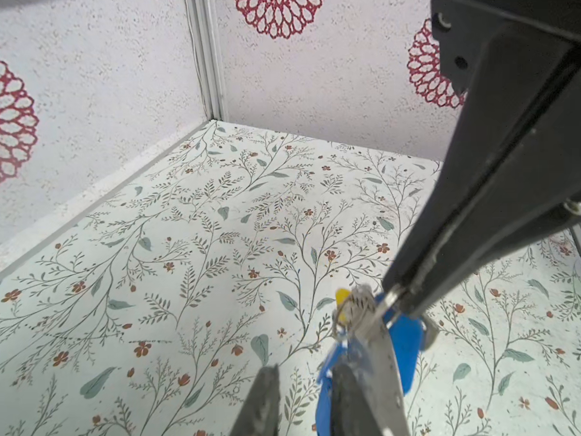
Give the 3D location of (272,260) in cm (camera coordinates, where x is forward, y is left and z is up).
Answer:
(44.4, 2.4, -5.2)

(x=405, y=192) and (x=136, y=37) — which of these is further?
(x=136, y=37)

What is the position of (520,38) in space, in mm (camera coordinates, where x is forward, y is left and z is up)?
(82, -62, 45)

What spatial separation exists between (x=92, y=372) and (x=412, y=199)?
0.473 m

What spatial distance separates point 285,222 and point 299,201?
0.054 m

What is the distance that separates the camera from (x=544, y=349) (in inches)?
13.47

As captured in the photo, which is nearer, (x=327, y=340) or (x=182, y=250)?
(x=327, y=340)

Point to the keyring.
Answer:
(387, 376)

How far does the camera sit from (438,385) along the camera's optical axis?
0.321 metres

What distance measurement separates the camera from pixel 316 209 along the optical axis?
0.520m

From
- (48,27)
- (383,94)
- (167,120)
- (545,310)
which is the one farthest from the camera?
(167,120)

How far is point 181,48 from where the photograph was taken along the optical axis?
0.690 meters

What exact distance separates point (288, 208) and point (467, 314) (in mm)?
285

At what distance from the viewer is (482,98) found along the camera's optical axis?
3.42 inches

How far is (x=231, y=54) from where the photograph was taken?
2.402ft

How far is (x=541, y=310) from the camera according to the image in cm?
37.5

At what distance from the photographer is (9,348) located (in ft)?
1.203

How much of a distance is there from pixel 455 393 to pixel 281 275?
8.72 inches
